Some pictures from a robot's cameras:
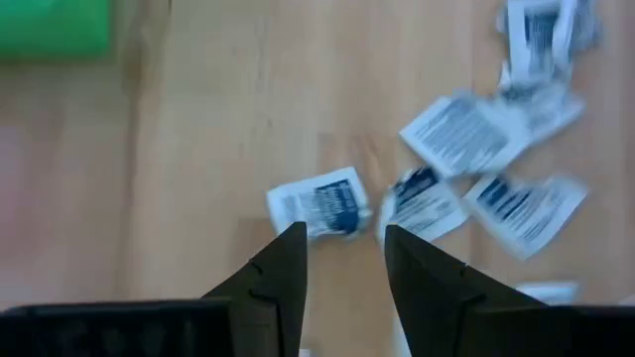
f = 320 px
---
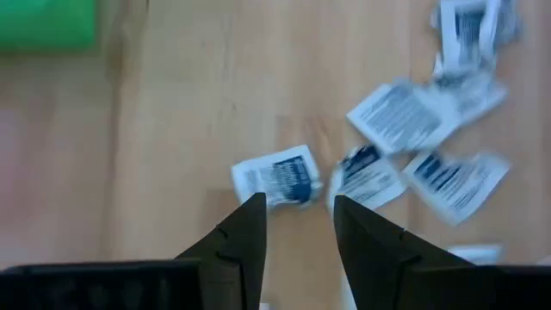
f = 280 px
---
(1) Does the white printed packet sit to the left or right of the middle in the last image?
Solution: right
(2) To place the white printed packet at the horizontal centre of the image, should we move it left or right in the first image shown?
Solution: left
